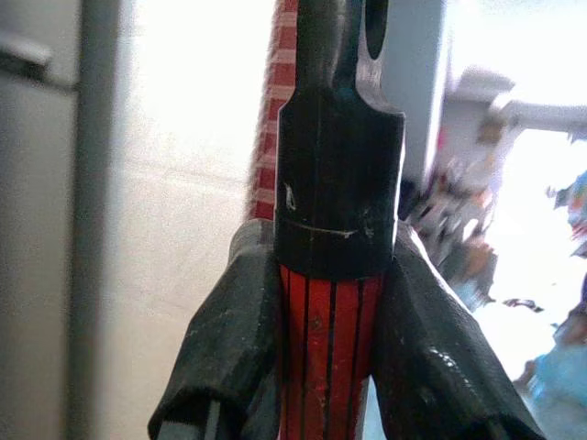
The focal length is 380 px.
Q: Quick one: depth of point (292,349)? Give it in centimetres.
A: Seen from the camera, point (292,349) lies at a depth of 7.2 cm.
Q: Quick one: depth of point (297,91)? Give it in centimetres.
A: Seen from the camera, point (297,91) lies at a depth of 6.2 cm.
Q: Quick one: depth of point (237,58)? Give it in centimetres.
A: Seen from the camera, point (237,58) lies at a depth of 57.3 cm.
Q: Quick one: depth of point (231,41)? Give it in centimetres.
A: Seen from the camera, point (231,41) lies at a depth of 57.4 cm.
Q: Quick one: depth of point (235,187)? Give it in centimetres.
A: Seen from the camera, point (235,187) lies at a depth of 59.5 cm.
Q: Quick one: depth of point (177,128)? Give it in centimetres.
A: Seen from the camera, point (177,128) lies at a depth of 63.3 cm.
